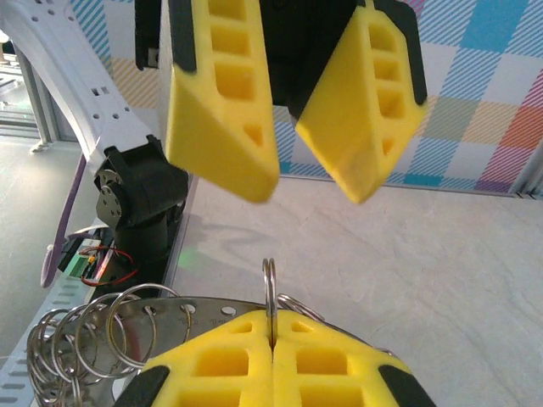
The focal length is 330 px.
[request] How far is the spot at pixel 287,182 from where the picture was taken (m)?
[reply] 0.618 m.
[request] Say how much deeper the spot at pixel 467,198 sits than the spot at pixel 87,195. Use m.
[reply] 0.131 m.
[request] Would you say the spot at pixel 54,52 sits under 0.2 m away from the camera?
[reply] Nope.
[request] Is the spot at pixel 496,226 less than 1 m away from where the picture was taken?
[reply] Yep.
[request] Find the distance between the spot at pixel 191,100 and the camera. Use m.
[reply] 0.080 m.
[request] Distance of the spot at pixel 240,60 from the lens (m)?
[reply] 0.087 m.
